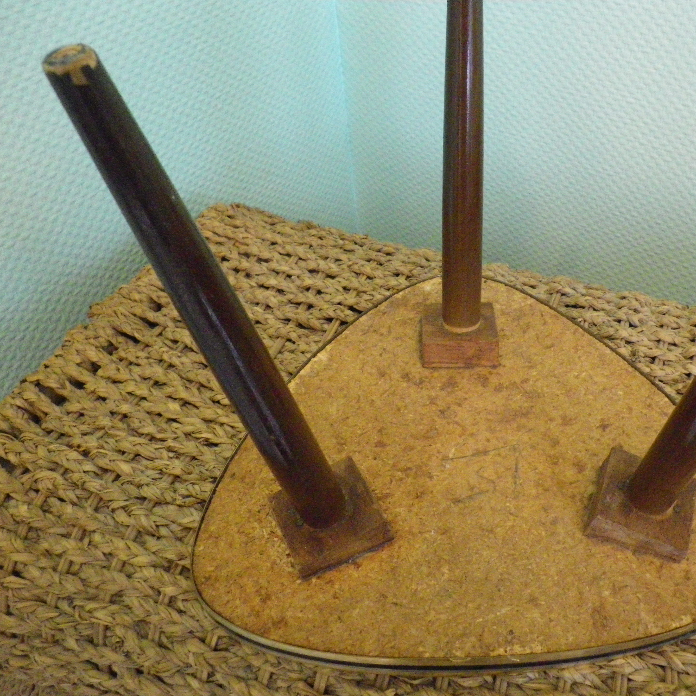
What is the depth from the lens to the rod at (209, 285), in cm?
36.0
